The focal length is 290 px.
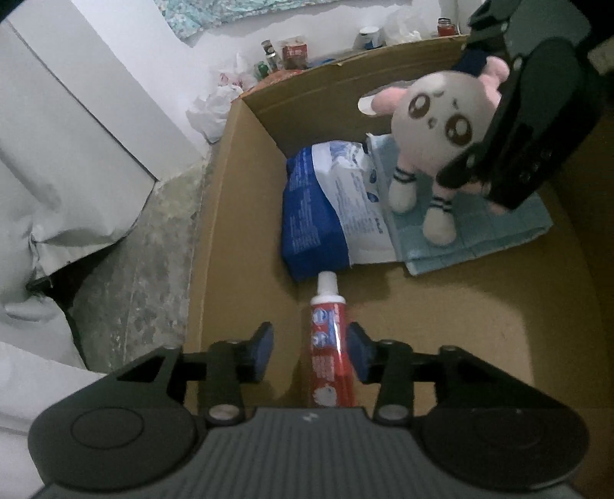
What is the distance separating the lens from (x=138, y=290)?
809 mm

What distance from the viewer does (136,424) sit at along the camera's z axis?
0.05 metres

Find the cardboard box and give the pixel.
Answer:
[238, 214]

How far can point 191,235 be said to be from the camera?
834mm

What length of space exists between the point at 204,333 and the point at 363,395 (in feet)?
0.42

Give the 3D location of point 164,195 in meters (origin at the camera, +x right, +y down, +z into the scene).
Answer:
(-0.583, -0.245, 0.980)

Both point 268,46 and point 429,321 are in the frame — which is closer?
point 429,321

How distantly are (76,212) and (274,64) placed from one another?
1.12 metres

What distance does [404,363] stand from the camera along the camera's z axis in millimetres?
82

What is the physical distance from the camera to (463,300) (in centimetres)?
19.1

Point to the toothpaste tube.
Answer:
(329,346)

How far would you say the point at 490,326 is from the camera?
175mm

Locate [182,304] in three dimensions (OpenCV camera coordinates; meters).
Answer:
(-0.369, 0.137, 0.734)

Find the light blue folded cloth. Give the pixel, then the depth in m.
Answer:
[483,233], 0.195 m

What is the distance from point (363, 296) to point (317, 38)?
5.037ft

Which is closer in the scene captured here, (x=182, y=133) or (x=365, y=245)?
(x=365, y=245)

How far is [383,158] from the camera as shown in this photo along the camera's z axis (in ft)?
0.79

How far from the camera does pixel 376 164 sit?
241 mm

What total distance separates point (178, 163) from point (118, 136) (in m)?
0.30

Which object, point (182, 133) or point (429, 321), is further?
point (182, 133)

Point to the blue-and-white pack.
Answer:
(326, 214)
